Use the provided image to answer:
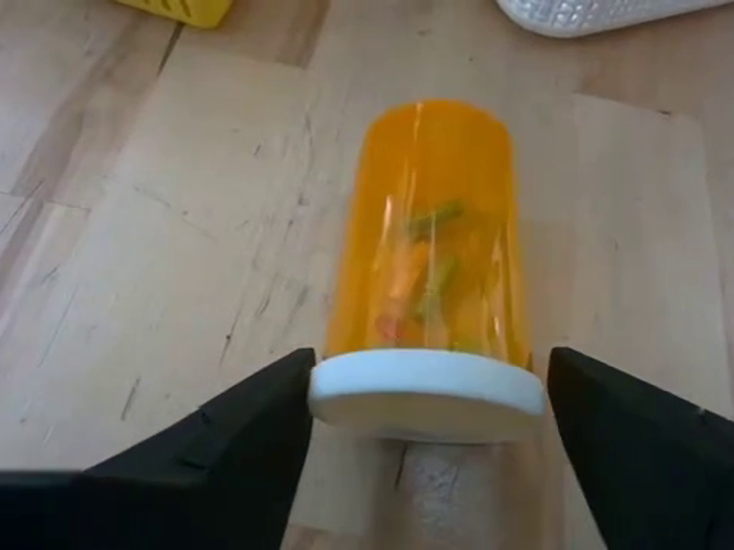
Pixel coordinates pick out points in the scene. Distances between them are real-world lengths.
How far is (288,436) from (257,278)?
55mm

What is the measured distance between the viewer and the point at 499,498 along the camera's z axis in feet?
0.364

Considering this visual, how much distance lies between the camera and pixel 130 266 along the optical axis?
13.1cm

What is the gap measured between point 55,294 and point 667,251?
0.166 metres

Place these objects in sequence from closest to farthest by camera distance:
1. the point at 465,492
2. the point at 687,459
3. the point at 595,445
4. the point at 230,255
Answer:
the point at 687,459 → the point at 595,445 → the point at 465,492 → the point at 230,255

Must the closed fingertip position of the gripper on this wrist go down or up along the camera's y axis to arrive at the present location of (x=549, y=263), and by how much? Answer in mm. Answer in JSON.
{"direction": "up", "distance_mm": 23}

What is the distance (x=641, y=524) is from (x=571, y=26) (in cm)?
15.3

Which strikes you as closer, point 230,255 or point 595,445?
point 595,445

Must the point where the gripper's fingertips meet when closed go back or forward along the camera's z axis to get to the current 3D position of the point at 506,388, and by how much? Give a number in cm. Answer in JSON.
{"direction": "back", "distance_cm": 2.8}

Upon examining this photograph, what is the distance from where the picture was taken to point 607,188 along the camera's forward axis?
0.481ft

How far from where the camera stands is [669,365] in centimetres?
12.5

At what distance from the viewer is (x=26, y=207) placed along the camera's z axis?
0.448ft

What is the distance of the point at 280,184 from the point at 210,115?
3.3 centimetres

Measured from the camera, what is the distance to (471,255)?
0.316 feet

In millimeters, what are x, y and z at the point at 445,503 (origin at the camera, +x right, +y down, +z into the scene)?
(18, 52, 110)

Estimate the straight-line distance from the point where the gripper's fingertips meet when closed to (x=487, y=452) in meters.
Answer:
0.026

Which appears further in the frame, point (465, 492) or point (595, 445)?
point (465, 492)

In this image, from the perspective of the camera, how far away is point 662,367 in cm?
12.5

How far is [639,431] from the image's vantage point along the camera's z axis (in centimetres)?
7.3

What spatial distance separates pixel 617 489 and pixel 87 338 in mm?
119

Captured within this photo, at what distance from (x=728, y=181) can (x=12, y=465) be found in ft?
0.684

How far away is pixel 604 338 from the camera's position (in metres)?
0.127

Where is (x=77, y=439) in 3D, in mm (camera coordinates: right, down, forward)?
(-65, 37, 113)

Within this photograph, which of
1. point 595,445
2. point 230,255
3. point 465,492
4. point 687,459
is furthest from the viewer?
point 230,255

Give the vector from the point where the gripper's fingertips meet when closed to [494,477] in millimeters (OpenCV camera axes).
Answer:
(14, 27, 4)

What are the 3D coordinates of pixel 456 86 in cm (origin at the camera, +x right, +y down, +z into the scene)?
(2.9, -6.2, 16.1)

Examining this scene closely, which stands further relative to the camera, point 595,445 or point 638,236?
point 638,236
